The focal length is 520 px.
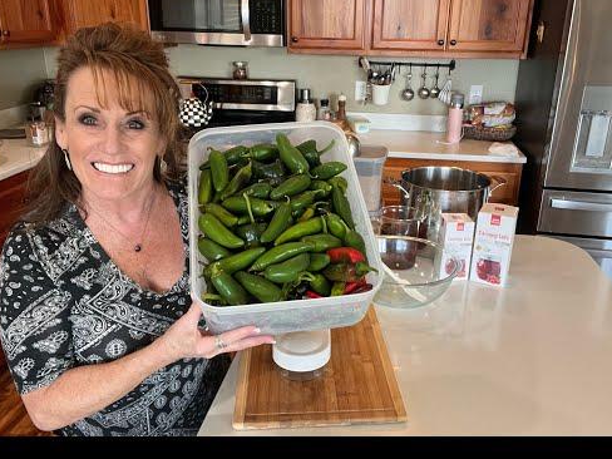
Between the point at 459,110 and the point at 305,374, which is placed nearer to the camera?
the point at 305,374

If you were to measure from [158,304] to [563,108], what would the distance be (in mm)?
2314

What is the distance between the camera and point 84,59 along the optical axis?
112 cm

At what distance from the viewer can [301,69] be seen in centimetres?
362

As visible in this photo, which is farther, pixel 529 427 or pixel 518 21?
pixel 518 21

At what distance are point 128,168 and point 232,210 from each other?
0.30m

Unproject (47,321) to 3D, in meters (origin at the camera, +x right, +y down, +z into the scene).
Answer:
(-0.53, 0.19, 1.10)

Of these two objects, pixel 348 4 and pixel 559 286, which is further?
pixel 348 4

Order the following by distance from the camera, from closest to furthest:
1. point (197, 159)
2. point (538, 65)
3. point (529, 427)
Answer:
point (529, 427), point (197, 159), point (538, 65)

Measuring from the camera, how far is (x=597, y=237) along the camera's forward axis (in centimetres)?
279

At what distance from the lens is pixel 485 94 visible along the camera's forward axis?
11.4ft

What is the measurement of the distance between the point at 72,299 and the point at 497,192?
257cm

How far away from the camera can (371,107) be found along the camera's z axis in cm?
363

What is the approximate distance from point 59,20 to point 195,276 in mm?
3189

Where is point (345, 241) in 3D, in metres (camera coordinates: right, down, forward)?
(0.07, 0.02, 0.98)

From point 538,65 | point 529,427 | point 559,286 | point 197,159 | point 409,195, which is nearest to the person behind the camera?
point 529,427

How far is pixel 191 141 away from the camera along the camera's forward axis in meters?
1.19

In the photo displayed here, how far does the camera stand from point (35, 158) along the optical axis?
274cm

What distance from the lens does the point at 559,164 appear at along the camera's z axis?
8.91 feet

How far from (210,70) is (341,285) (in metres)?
3.16

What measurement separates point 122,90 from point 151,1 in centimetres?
245

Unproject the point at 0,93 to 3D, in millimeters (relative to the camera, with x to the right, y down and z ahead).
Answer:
(-1932, -864, 3383)

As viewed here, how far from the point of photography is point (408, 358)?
1.20 m
